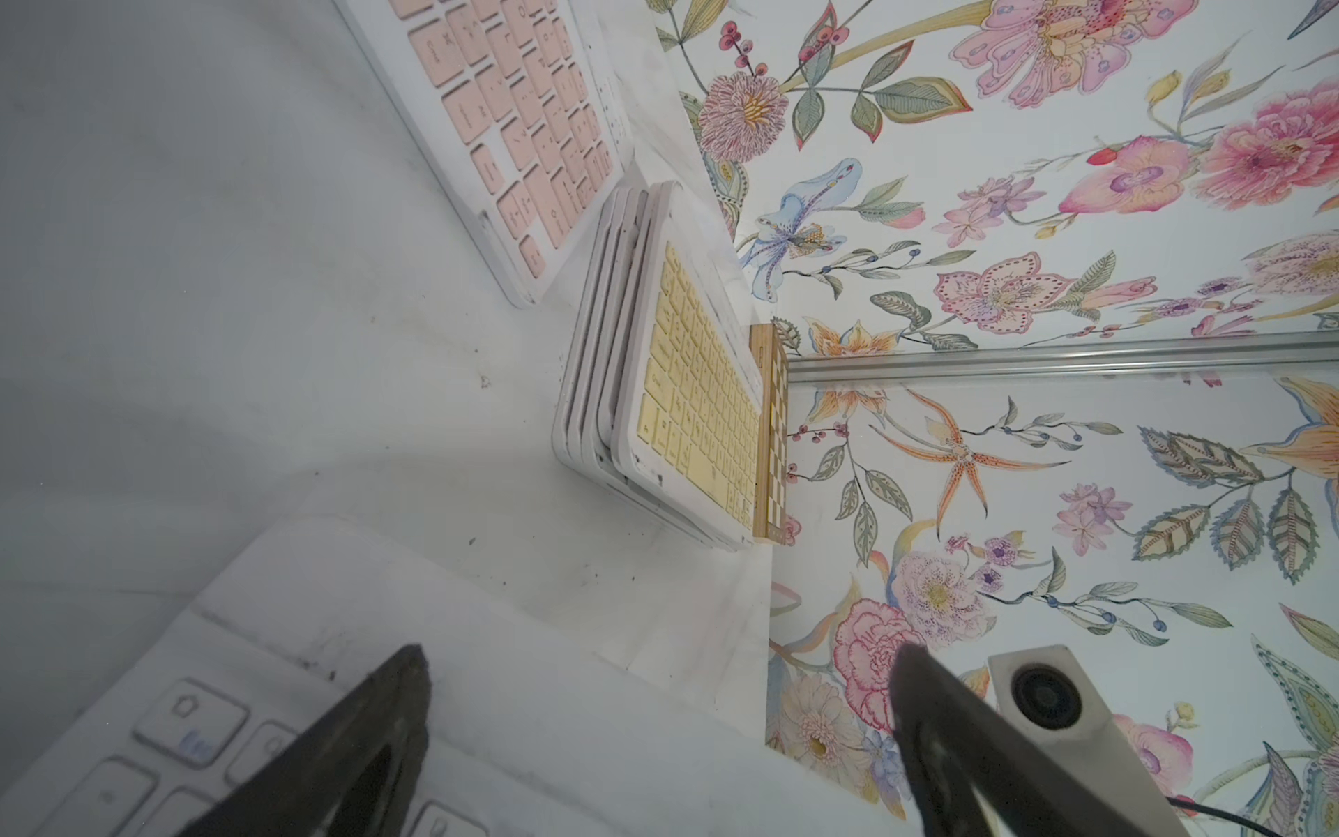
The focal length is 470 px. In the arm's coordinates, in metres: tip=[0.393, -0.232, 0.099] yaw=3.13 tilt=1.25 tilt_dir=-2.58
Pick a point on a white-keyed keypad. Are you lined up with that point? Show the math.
White-keyed keypad: at (192, 722)
Spot straight below the gripper: (368, 618)
Gap right in the image ≈ -0.044 m
Gap up in the image ≈ -0.001 m
Image right, in the arm's axes = (cos(yaw), sin(yaw)) = (cos(3.13), sin(3.13)) = (-1.000, 0.012)
Image up, in the arm's axes = (-sin(yaw), cos(yaw)) = (-0.012, -1.000)
Move = gap right × image right + gap up × image up = -0.044 × (-1.000, 0.012) + (-0.001) × (-0.012, -1.000) = (0.044, 0.000) m
New position = tip + move = (0.393, -0.232) + (0.044, 0.000) = (0.437, -0.232) m
Length of the move = √(0.044² + 0.000²) = 0.044 m
Lined up (within 0.02 m)? 0.044 ≥ 0.02, so no
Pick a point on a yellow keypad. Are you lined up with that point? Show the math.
Yellow keypad: at (699, 416)
Spot straight below the gripper: (368, 618)
Gap right in the image ≈ 0.170 m
Gap up in the image ≈ 0.059 m
Image right, in the arm's axes = (cos(yaw), sin(yaw)) = (cos(3.13), sin(3.13)) = (-1.000, 0.012)
Image up, in the arm's axes = (-sin(yaw), cos(yaw)) = (-0.012, -1.000)
Move = gap right × image right + gap up × image up = 0.170 × (-1.000, 0.012) + 0.059 × (-0.012, -1.000) = (-0.171, -0.057) m
New position = tip + move = (0.393, -0.232) + (-0.171, -0.057) = (0.222, -0.289) m
Length of the move = √((-0.171)² + (-0.057)²) = 0.180 m
Lined up (within 0.02 m)? 0.180 ≥ 0.02, so no
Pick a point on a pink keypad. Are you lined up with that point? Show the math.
Pink keypad: at (499, 36)
Spot straight below the gripper: (368, 618)
Gap right in the image ≈ 0.038 m
Gap up in the image ≈ 0.185 m
Image right, in the arm's axes = (cos(yaw), sin(yaw)) = (cos(3.13), sin(3.13)) = (-1.000, 0.012)
Image up, in the arm's axes = (-sin(yaw), cos(yaw)) = (-0.012, -1.000)
Move = gap right × image right + gap up × image up = 0.038 × (-1.000, 0.012) + 0.185 × (-0.012, -1.000) = (-0.040, -0.185) m
New position = tip + move = (0.393, -0.232) + (-0.040, -0.185) = (0.353, -0.417) m
Length of the move = √((-0.040)² + (-0.185)²) = 0.189 m
Lined up (within 0.02 m)? 0.189 ≥ 0.02, so no
